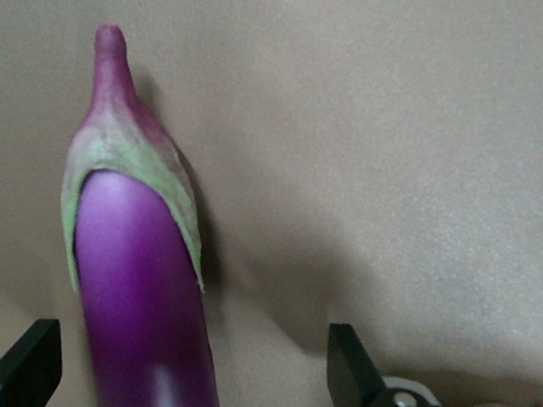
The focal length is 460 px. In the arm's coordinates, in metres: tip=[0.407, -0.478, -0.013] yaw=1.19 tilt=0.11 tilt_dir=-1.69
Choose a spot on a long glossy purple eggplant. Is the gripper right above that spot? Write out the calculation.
Long glossy purple eggplant: at (128, 199)
Where the gripper would land: (195, 349)
Error right in the picture ≈ -0.008 m
Error up in the picture ≈ 0.063 m
Picture right, in the arm's axes = (cos(yaw), sin(yaw)) = (cos(1.19), sin(1.19)) = (0.372, 0.928)
Picture up, in the arm's axes = (-sin(yaw), cos(yaw)) = (-0.928, 0.372)
Move = error right × picture right + error up × picture up = -0.008 × (0.372, 0.928) + 0.063 × (-0.928, 0.372) = (-0.061, 0.016) m
Goal = tip + move = (0.407, -0.478) + (-0.061, 0.016) = (0.346, -0.462) m
Length of the move = √((-0.061)² + 0.016²) = 0.063 m
Lined up (within 0.02 m)? 0.063 ≥ 0.02, so no
